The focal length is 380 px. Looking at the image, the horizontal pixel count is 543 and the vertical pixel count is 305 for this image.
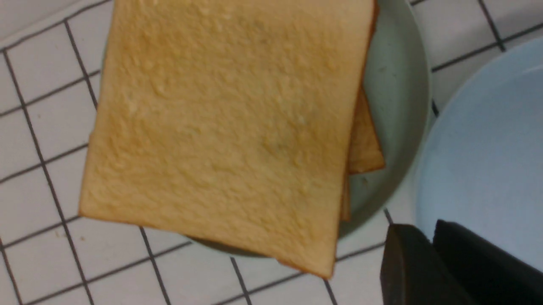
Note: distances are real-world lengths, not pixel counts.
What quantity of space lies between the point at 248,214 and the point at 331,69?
3.22 inches

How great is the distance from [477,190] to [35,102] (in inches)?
11.24

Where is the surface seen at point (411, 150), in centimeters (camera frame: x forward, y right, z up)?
(20.8, 7.5, 0.4)

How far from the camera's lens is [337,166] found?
18.3 cm

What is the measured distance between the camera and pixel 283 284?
23.3 centimetres

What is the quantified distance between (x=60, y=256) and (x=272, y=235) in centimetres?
16.0

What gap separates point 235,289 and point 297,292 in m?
0.038

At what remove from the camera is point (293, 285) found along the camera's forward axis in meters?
0.232

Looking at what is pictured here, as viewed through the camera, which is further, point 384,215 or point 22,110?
point 22,110

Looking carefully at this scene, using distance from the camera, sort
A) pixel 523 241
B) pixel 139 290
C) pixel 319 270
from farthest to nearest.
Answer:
pixel 139 290, pixel 523 241, pixel 319 270

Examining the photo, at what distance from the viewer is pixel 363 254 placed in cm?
22.7

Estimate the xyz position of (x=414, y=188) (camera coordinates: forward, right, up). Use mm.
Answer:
(219, 80, -18)

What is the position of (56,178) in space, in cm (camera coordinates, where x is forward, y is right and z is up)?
(25.6, -14.4, -1.4)

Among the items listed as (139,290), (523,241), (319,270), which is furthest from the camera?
(139,290)

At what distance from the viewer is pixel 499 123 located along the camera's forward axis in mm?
219

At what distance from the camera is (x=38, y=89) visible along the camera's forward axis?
26.1 centimetres

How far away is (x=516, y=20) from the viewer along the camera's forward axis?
22.3 cm

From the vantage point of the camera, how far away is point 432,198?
0.725ft

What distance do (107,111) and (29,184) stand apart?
12.4 cm

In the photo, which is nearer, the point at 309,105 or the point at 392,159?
the point at 309,105

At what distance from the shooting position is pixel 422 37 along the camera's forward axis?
0.687 ft

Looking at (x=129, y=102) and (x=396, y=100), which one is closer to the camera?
(x=129, y=102)

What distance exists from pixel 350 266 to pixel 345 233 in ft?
0.077
